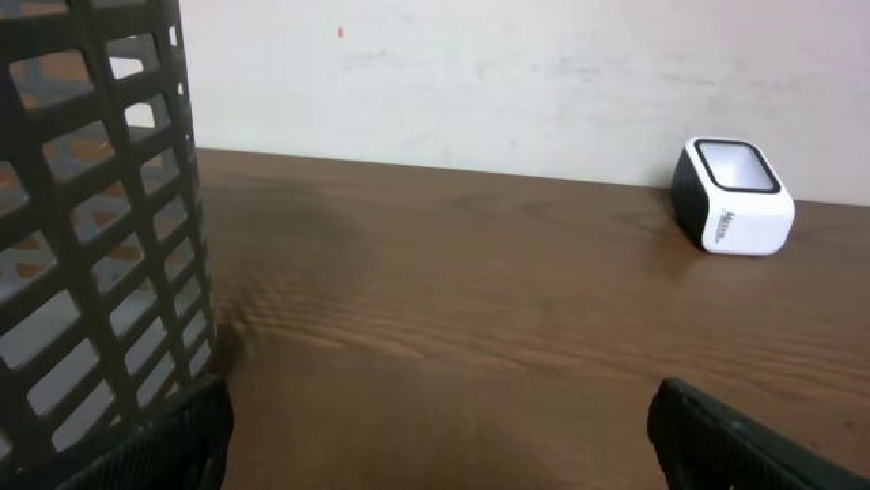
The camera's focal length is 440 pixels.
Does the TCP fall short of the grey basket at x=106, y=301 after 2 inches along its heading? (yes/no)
yes
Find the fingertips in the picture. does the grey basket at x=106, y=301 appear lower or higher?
higher
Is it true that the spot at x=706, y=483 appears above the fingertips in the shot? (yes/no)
no
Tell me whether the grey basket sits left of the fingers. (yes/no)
yes
